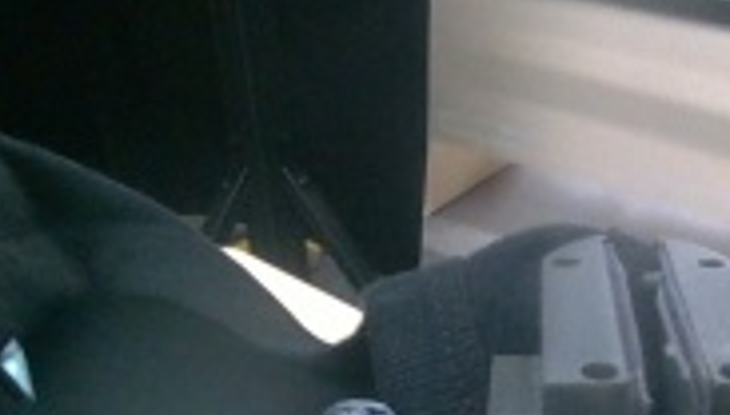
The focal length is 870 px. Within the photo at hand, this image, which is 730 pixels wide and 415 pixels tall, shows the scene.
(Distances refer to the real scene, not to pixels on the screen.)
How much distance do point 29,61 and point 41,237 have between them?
1359 millimetres

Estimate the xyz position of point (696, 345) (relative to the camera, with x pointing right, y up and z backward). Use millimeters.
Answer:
(32, -13, -80)

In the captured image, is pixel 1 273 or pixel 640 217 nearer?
pixel 1 273

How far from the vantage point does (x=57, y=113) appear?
4.959 ft

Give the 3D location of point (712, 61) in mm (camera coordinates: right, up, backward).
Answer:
(569, 244, -1363)

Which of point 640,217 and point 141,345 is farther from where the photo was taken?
point 640,217

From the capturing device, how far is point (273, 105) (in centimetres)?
160.7

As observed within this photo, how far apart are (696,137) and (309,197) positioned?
702 mm

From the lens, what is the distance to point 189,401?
0.179m

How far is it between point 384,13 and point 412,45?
0.210 ft

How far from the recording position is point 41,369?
187mm

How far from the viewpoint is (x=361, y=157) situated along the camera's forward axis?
1532 mm

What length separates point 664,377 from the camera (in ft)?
0.278

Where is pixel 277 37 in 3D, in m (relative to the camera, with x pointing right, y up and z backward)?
(-0.138, 0.286, -1.552)

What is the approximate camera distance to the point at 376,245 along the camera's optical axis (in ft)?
5.250

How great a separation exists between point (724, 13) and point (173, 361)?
91.4cm

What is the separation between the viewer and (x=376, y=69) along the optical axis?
1411 millimetres

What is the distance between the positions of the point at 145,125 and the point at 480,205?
0.822m

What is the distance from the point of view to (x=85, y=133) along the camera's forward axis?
1.556m

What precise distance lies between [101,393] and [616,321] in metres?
0.128
